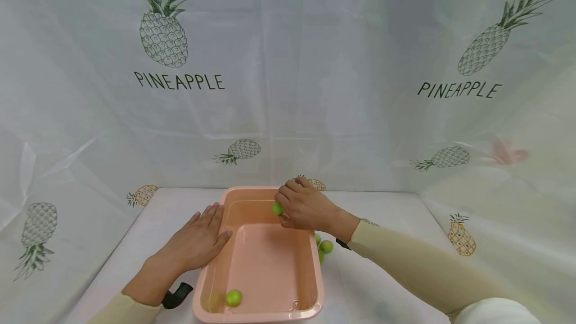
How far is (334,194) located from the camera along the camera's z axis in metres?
0.79

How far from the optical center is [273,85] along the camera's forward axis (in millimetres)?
454

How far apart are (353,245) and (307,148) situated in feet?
1.05

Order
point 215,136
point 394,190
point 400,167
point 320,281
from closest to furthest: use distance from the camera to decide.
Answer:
point 320,281 → point 215,136 → point 400,167 → point 394,190

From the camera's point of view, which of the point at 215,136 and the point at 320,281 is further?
the point at 215,136

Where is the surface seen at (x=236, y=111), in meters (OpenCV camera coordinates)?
(-0.124, -0.135, 0.499)

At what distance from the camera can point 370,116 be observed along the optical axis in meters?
0.52

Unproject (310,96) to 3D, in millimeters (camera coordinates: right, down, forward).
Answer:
(54, -169, 478)

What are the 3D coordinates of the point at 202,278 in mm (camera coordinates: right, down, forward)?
(-154, 235, 372)

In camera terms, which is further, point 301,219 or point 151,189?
point 151,189

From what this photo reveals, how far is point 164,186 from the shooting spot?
2.499 feet

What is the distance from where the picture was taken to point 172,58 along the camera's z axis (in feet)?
1.30

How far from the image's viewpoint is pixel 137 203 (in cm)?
65.6

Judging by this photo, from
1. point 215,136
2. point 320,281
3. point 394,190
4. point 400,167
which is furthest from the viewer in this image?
point 394,190

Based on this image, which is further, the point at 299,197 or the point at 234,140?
the point at 234,140

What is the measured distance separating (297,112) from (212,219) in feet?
1.12

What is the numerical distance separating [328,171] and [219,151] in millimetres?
359

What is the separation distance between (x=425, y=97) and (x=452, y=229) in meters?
0.47

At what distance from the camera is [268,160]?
0.64 metres

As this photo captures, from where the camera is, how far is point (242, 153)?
2.009ft

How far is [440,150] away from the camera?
1.966ft

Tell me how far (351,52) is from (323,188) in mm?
503

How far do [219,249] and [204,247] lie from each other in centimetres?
3.4
